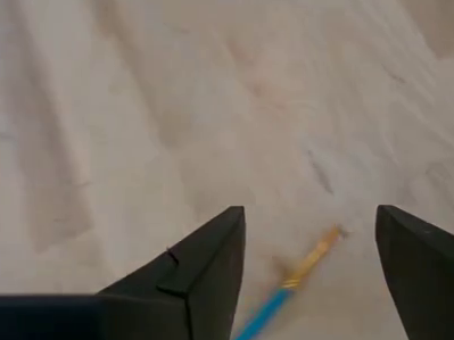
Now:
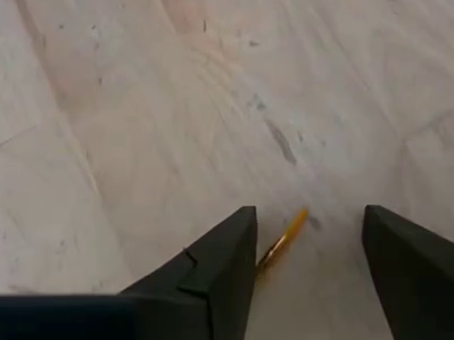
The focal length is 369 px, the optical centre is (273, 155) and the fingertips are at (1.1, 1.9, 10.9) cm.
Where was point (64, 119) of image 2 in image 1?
[168, 155]
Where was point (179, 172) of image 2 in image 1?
[251, 195]
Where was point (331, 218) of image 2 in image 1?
[356, 233]
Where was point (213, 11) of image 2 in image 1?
[275, 81]
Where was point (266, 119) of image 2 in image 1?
[313, 162]
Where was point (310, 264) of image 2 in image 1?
[343, 270]
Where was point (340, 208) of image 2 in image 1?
[362, 225]
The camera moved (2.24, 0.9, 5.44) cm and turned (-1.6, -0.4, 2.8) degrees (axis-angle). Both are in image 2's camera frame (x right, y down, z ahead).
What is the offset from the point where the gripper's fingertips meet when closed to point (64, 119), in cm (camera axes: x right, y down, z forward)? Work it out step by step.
Match in image 1: (168, 155)
Lens distortion: small
Corrected for the turn = (168, 155) rotated by (1.6, 0.4, -2.8) degrees = (171, 150)
Shift in x = 171 - 64 = 107 px
Pixels from centre = 171 - 273 = -102 px
Depth = (focal length * move right - pixels from centre * move ahead) / shift = (369 * 2.24 - (-102) * 5.44) / 107 = (826.56 - (-554.88)) / 107 = 1381.44 / 107 = 12.9 cm
Right of the camera = (x - centre x) * depth / focal length = (64 - 273) * 12.9 / 369 = -7.3 cm
Down from the camera = (y - centre y) * depth / focal length = (119 - 155) * 12.9 / 369 = -1.3 cm
From the fingertips = (right, down, depth) - fingertips = (-7.3, -1.3, 12.9) - (1.1, 1.9, 10.9) = (-8.4, -3.2, 2.0) cm
Between the fingers? no
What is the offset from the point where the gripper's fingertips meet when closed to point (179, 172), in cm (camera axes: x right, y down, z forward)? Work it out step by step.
Match in image 1: (251, 195)
Lens distortion: small
Corrected for the turn = (251, 195) rotated by (1.6, 0.4, -2.8) degrees = (255, 186)
Shift in x = 255 - 179 = 76 px
Pixels from centre = 255 - 273 = -18 px
Depth = (focal length * move right - pixels from centre * move ahead) / shift = (369 * 2.24 - (-18) * 5.44) / 76 = (826.56 - (-97.92)) / 76 = 924.48 / 76 = 12.2 cm
Right of the camera = (x - centre x) * depth / focal length = (179 - 273) * 12.2 / 369 = -3.1 cm
Down from the camera = (y - centre y) * depth / focal length = (172 - 155) * 12.2 / 369 = 0.6 cm
From the fingertips = (right, down, depth) - fingertips = (-3.1, 0.6, 12.2) - (1.1, 1.9, 10.9) = (-4.2, -1.3, 1.3) cm
Between the fingers? no
